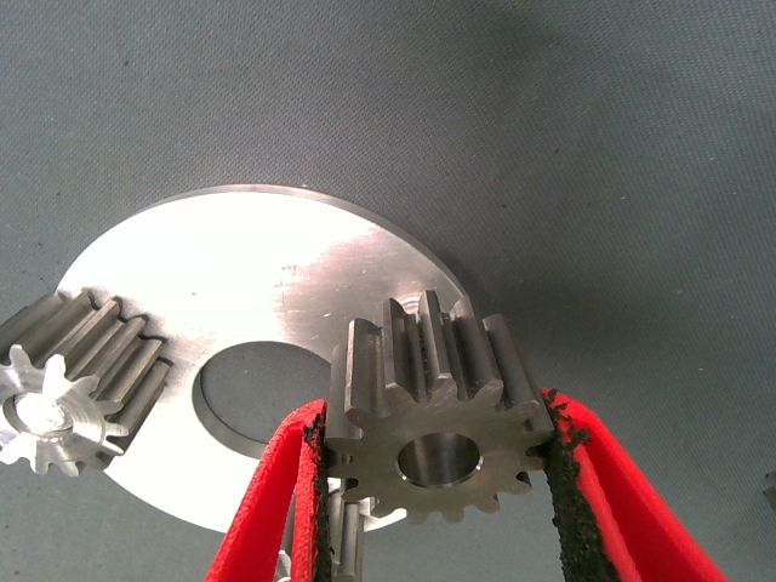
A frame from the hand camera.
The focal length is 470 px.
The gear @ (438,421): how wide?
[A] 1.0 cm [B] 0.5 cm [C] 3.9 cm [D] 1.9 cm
C
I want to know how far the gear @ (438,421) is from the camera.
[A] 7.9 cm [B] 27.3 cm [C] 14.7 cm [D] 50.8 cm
A
